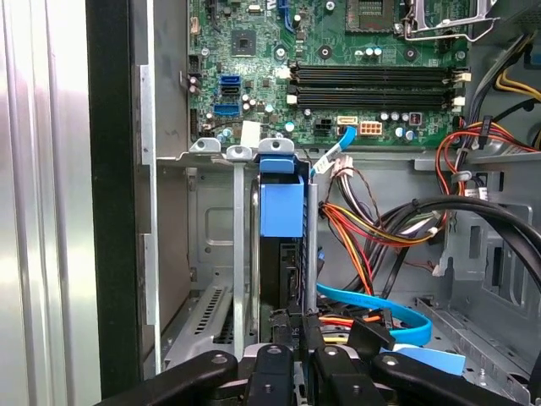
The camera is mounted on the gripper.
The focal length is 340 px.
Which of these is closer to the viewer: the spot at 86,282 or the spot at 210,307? The spot at 210,307
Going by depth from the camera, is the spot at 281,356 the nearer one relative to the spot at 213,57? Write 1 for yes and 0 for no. 1
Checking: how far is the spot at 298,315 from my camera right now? Around 16.7 cm
